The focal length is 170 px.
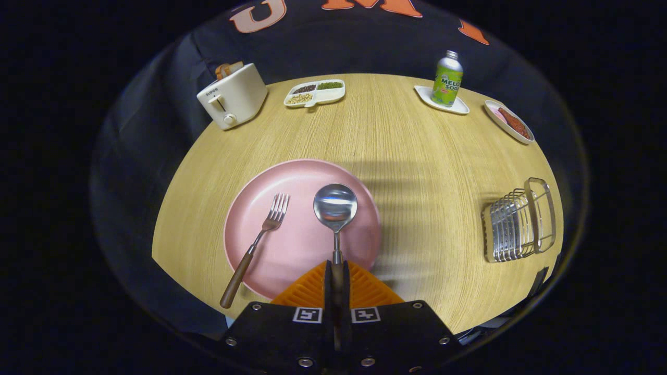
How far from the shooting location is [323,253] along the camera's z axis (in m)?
0.196

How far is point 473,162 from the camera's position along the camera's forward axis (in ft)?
0.763

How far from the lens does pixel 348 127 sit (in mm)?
307

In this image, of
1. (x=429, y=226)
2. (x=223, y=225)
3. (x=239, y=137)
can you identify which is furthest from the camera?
(x=239, y=137)

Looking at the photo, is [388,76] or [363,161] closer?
[363,161]

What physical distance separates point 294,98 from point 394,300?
50.0 cm

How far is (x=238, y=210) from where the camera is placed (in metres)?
0.219

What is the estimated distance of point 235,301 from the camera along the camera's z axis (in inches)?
6.43

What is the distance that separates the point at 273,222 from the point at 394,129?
0.910 ft

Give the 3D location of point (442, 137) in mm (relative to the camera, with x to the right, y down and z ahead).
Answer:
(203, -126, 269)

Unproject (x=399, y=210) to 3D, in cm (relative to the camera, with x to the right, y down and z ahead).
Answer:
(8.1, 2.5, 21.5)

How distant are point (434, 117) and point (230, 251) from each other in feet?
1.548

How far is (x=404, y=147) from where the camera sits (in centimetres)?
26.6

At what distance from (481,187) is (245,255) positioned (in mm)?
364

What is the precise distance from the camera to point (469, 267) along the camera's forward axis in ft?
0.511

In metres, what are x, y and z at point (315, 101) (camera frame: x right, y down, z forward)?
(-0.054, -0.250, 0.345)

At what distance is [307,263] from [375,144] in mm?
236

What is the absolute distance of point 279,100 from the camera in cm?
41.8

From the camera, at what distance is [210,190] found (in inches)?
10.90

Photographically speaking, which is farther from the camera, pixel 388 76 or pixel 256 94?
pixel 388 76

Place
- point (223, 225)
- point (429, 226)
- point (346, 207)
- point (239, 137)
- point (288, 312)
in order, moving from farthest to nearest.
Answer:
1. point (239, 137)
2. point (223, 225)
3. point (429, 226)
4. point (346, 207)
5. point (288, 312)

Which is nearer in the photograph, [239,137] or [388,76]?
[239,137]

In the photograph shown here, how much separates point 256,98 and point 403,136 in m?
0.400
